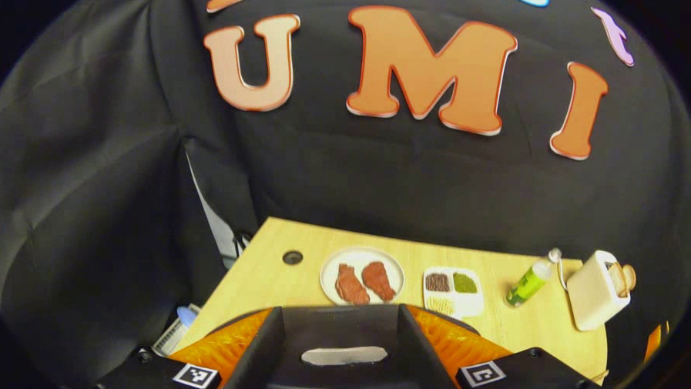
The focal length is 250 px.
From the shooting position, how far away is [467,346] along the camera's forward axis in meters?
0.087

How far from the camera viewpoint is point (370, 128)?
537 mm

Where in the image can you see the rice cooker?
(347, 388)

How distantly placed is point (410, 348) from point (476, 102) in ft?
1.646

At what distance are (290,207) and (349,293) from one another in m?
0.396

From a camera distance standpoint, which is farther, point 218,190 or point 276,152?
point 218,190

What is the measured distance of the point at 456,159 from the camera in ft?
1.692

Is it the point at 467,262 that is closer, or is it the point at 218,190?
the point at 467,262

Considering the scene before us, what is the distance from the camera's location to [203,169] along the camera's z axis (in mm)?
816

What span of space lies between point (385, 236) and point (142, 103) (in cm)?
89.5

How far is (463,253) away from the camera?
0.629 m

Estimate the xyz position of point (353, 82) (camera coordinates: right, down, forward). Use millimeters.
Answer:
(21, -274, 478)

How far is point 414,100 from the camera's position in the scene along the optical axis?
462 mm

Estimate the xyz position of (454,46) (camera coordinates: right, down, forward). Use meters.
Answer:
(0.217, -0.331, 0.365)

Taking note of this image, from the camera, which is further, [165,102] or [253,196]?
[253,196]

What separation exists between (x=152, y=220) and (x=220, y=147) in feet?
1.244

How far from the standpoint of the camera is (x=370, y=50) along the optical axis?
0.420 meters

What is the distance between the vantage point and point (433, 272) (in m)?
0.555
